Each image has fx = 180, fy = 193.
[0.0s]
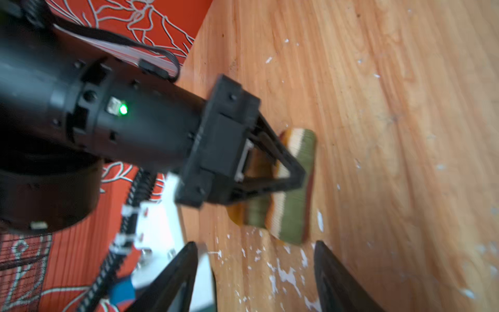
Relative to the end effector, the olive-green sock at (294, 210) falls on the right.
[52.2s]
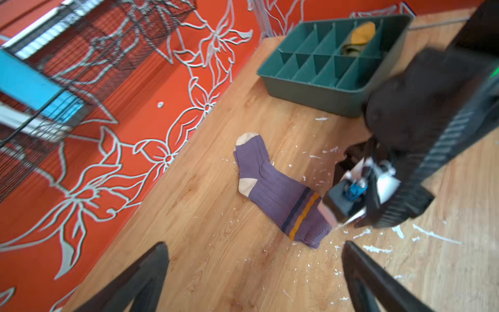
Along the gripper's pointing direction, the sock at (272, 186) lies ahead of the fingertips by 251 millimeters.
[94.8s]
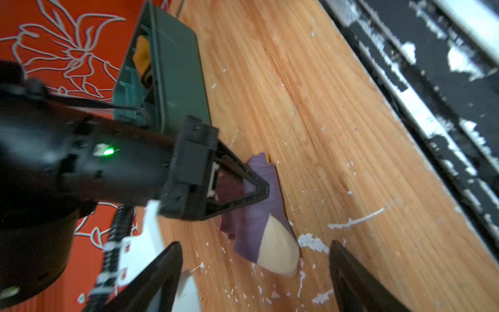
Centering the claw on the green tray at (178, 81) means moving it 111 millimeters left and 56 millimeters up.
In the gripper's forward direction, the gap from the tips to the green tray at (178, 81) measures 224 millimeters.
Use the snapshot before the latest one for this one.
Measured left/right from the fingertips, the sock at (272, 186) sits 47 millimeters right.
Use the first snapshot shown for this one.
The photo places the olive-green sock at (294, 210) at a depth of 158 millimeters.
